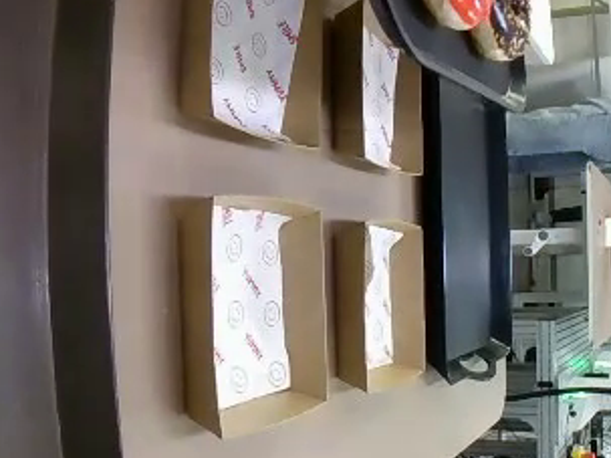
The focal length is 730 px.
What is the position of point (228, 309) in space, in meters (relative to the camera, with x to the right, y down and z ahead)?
(-0.051, 0.052, 0.478)

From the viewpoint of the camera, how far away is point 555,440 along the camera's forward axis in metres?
2.28

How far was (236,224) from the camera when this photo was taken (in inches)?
19.45

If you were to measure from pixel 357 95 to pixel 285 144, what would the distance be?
0.401ft

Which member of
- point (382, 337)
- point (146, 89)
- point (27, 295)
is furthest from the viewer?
point (382, 337)

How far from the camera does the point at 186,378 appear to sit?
0.44m

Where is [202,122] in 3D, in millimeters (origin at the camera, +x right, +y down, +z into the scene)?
(-67, -69, 468)

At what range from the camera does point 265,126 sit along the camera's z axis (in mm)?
527

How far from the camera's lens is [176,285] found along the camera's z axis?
0.44 m

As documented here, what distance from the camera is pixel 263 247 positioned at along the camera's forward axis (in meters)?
0.52

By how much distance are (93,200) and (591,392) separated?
2409 millimetres

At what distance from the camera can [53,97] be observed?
0.35 meters

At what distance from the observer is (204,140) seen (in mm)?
469

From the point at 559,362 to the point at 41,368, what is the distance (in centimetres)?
228.3

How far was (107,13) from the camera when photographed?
1.164 feet

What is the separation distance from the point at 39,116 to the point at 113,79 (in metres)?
0.06

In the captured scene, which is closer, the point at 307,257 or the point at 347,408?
the point at 307,257

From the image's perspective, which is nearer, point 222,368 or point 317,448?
point 222,368

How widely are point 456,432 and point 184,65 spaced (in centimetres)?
60.1

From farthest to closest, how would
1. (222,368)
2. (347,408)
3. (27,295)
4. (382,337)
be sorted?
1. (382,337)
2. (347,408)
3. (222,368)
4. (27,295)

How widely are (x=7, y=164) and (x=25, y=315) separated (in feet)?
0.23

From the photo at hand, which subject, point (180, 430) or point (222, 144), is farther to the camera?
point (222, 144)

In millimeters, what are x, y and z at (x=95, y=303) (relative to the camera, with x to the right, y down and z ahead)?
(-103, 34, 347)
